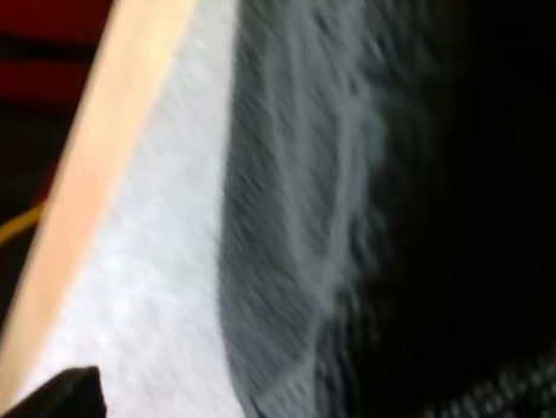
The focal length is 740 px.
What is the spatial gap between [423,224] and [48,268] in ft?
1.23

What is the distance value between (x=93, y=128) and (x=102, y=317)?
9.2 centimetres

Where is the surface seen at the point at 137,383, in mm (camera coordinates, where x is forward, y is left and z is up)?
(336, 64, -79)

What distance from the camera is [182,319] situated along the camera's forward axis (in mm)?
288

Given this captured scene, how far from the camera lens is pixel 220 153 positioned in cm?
25.2

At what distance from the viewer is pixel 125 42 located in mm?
317

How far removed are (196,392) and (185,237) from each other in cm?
6.0

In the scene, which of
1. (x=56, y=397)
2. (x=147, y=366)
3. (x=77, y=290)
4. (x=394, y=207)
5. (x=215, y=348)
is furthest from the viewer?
(x=77, y=290)

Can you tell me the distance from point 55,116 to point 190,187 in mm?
837

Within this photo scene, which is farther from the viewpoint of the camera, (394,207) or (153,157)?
(153,157)

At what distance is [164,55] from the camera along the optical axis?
0.28 meters

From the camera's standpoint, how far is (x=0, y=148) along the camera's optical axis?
1.02m

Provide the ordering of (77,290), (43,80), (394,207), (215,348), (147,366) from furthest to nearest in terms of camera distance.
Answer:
(43,80) > (77,290) > (147,366) > (215,348) > (394,207)

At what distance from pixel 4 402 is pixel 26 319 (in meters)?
0.13

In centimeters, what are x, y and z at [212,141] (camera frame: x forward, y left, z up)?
(25.6, 2.2, 2.3)

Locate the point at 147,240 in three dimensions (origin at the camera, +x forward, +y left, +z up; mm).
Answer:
(312, 55, -13)

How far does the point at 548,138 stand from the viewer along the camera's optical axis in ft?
0.41

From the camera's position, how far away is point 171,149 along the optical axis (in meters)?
0.28

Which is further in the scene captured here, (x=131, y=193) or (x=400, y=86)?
(x=131, y=193)

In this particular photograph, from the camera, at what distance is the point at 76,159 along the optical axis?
38.8 centimetres

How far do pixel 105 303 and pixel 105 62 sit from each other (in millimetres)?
114

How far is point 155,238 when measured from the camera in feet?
1.00

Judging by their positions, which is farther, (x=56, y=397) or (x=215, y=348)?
(x=215, y=348)
